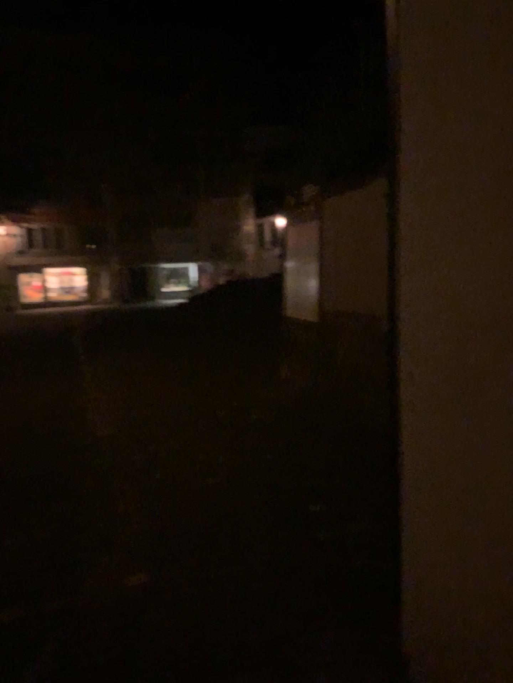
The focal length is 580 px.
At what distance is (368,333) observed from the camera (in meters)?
4.60

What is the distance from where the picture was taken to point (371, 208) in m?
4.49

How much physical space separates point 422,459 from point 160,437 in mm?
3553

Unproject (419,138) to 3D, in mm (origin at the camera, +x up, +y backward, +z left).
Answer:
(510, -1502, -428)

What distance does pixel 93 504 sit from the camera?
3596 mm

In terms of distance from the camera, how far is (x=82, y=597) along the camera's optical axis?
260 centimetres

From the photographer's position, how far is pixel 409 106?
5.07 feet

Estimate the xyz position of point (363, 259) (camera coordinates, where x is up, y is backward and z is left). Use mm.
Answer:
(620, -4742, -889)

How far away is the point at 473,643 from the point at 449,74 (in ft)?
4.57

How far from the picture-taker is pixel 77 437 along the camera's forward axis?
194 inches

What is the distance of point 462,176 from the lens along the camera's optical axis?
1.34 metres

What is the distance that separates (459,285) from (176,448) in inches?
141

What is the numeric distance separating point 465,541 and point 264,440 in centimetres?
338

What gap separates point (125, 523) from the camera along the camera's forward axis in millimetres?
3330

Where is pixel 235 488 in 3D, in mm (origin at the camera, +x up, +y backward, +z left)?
(-1011, -3770, 132)

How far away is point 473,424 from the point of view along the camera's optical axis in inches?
54.1
